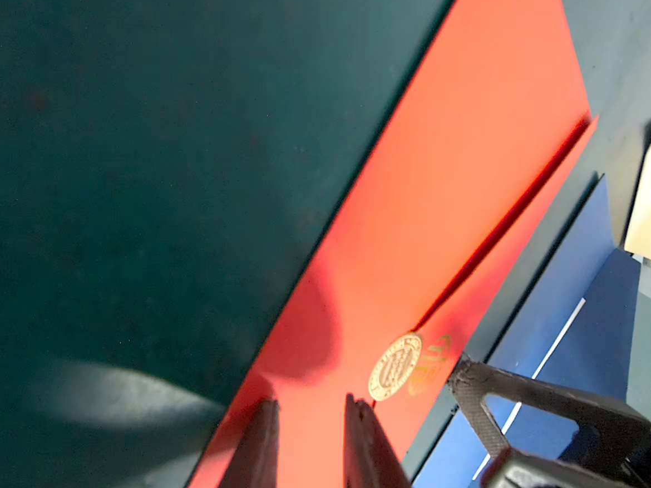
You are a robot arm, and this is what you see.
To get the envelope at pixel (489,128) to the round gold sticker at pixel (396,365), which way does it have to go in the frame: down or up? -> down
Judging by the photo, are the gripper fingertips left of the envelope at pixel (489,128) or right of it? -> left
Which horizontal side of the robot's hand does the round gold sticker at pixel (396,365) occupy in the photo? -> right
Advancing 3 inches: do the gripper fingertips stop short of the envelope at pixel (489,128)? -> no
